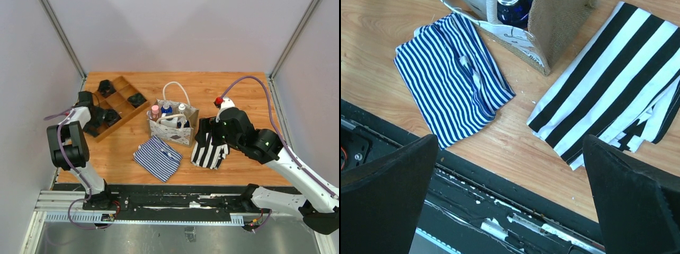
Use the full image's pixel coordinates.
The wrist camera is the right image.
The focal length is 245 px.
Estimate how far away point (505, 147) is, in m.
0.41
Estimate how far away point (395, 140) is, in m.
0.47
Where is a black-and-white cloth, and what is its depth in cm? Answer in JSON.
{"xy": [622, 80], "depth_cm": 34.8}
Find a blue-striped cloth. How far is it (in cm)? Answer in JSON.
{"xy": [453, 80], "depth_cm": 41.5}
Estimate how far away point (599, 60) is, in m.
0.35
